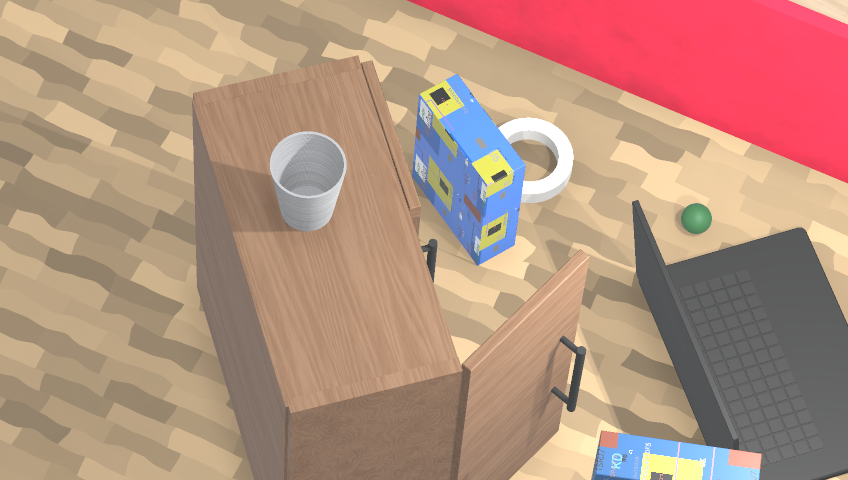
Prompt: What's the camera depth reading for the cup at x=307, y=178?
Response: ~404 centimeters.

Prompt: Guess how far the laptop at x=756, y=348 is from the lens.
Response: ~448 centimeters.

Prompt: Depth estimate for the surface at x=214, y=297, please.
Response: ~434 centimeters.

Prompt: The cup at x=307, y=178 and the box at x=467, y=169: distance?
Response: ~40 centimeters.

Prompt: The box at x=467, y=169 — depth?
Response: ~439 centimeters.

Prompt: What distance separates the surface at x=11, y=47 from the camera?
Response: ~466 centimeters.

